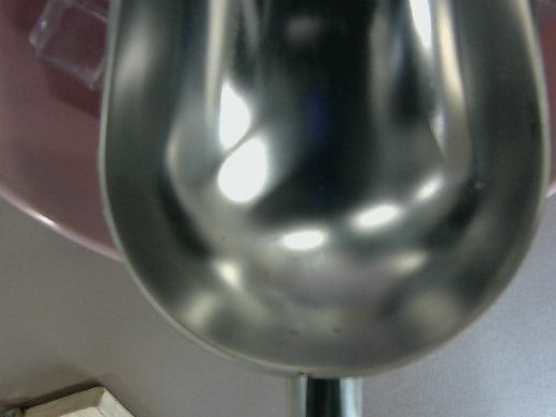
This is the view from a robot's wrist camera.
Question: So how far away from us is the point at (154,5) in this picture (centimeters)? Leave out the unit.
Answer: 11.9

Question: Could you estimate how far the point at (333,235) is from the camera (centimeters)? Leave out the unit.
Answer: 11.9

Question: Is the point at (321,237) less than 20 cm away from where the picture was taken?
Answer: yes

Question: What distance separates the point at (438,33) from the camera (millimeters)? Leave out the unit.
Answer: 121

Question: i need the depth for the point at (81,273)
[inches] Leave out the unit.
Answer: 10.4

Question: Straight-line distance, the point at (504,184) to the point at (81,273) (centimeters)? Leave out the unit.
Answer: 21.7

